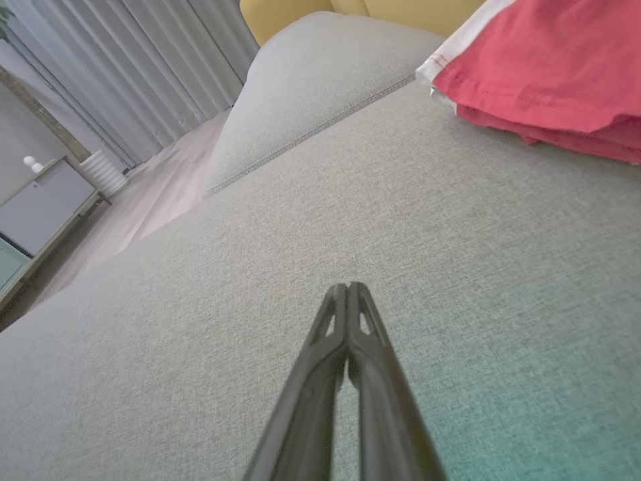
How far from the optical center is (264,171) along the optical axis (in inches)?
15.54

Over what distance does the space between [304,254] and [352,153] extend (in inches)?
4.81

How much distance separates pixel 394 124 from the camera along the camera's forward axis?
305 mm

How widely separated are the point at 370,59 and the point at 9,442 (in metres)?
0.693

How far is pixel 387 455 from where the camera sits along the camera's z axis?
52 mm

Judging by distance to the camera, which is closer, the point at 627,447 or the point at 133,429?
the point at 627,447

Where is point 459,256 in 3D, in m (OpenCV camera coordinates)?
(0.071, 0.008, 0.162)

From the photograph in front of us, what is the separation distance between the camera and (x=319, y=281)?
0.198 metres

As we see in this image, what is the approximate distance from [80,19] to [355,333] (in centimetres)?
409.7

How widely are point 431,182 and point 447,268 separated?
0.240 feet

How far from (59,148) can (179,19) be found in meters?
1.563

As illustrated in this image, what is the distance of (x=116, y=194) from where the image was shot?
321.1 centimetres

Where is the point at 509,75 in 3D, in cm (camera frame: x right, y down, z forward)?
(10.9, -9.5, 18.8)

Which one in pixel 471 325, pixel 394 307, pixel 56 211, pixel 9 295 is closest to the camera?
pixel 471 325

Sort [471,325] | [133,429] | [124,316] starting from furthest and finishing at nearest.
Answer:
[124,316], [133,429], [471,325]

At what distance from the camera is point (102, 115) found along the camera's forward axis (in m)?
3.494

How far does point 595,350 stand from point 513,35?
17.9 cm

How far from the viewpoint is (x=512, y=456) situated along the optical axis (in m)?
0.102

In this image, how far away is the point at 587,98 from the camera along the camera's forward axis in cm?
15.4

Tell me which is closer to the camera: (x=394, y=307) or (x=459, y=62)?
(x=394, y=307)

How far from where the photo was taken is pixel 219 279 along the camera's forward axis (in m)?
0.251

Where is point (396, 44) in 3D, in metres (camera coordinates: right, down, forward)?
(0.143, -0.364, 0.630)

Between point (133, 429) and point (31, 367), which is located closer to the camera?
point (133, 429)
